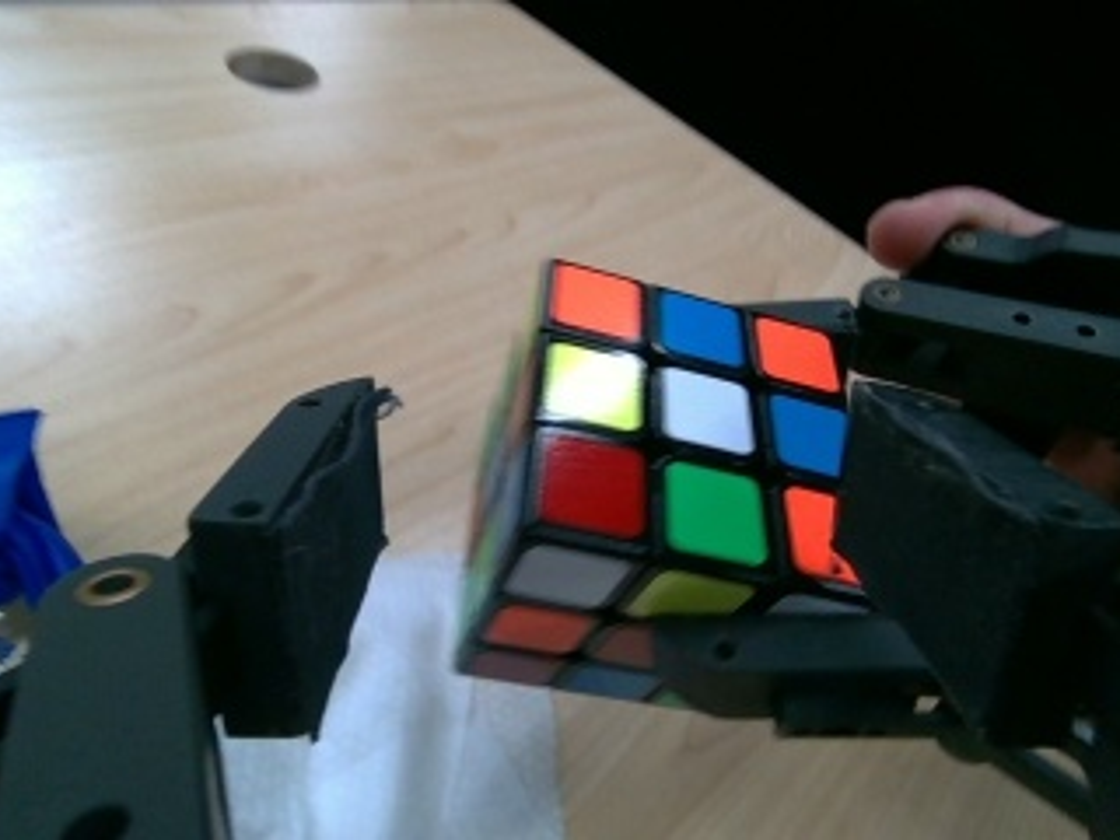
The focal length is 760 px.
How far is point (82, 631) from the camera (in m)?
0.063
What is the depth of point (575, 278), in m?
0.130
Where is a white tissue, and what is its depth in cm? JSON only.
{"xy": [428, 761], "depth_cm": 19.4}
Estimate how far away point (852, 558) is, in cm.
9.1
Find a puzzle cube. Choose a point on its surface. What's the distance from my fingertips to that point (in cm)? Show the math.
Where the fingertips would meet: pixel (603, 463), depth ≈ 11.2 cm
Puzzle cube: pixel (666, 439), depth ≈ 11.2 cm
Ahead = object depth - fingertip depth = 11.2 - 11.2 = 0.0 cm
Right of the fingertips ≈ 0.9 cm
Down from the fingertips ≈ -0.4 cm
Distance = √(ahead² + right² + down²) = √(0.0² + 0.9² + (-0.4)²) = 1.0 cm
